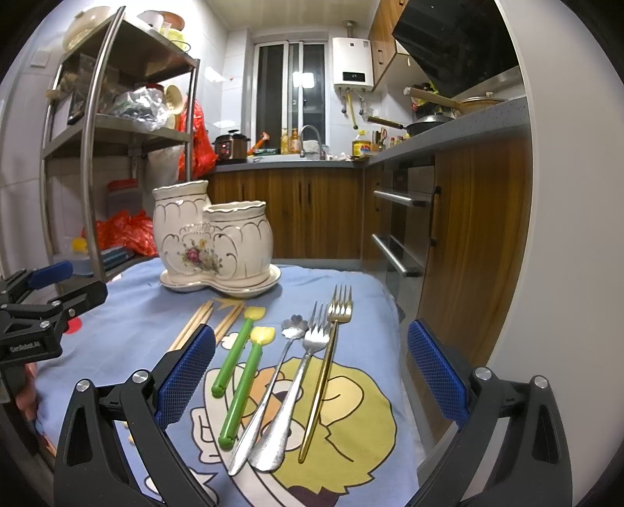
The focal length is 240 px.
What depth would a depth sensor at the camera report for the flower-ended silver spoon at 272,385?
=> 157mm
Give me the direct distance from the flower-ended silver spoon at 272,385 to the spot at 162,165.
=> 1094mm
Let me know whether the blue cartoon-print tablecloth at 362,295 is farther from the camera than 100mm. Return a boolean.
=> true
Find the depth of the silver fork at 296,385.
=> 159mm
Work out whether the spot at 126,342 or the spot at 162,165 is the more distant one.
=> the spot at 162,165
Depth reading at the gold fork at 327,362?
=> 185mm
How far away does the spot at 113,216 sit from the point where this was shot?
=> 581mm
